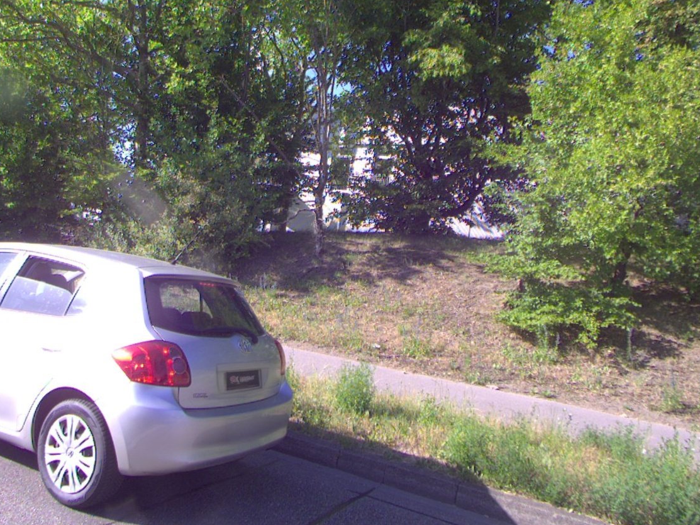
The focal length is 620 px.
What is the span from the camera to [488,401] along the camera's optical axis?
792 cm

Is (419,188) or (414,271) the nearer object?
(414,271)

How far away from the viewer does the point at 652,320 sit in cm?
1082

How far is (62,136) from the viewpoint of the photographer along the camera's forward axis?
16263mm

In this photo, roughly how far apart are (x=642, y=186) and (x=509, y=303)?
3.09m

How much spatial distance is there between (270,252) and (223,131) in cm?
302

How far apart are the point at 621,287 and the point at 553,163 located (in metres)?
2.46

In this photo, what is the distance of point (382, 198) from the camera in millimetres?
15823

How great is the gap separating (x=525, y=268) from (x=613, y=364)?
1945 mm

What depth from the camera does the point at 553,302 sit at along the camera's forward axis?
410 inches

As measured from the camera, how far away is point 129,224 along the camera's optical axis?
45.4 feet

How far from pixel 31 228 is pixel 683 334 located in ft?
55.7

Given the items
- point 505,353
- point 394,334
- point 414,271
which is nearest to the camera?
point 505,353

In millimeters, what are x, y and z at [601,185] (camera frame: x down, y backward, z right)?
(-1150, -10160, 3843)

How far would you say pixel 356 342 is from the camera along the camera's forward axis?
33.5 ft

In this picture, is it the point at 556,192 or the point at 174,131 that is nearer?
the point at 556,192

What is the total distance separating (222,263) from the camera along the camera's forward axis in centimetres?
1376

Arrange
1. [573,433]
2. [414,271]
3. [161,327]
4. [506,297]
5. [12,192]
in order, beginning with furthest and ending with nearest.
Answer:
[12,192] > [414,271] > [506,297] > [573,433] > [161,327]

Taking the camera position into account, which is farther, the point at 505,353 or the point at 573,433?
the point at 505,353

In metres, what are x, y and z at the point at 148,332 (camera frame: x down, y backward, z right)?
(0.40, -3.54, -1.19)

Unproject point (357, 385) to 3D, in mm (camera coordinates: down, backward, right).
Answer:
(1188, -6244, 59)

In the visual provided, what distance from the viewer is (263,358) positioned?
13.2 feet

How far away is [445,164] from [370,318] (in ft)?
16.0
